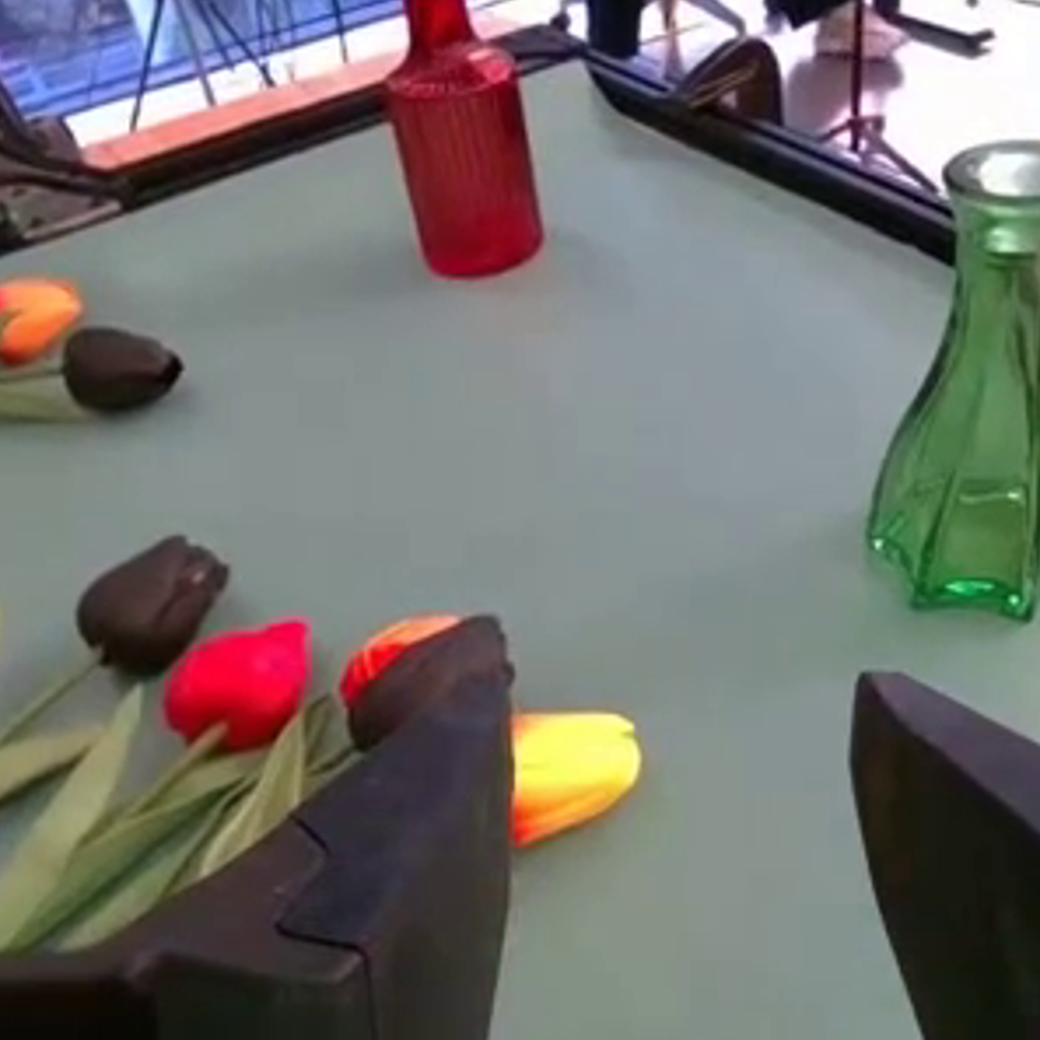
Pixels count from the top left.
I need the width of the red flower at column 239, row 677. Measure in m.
Something like 0.039 m.

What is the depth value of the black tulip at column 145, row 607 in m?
Close to 0.345 m.

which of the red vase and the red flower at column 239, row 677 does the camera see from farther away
It would be the red vase.

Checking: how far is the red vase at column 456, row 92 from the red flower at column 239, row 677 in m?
Straight line: 0.279 m.

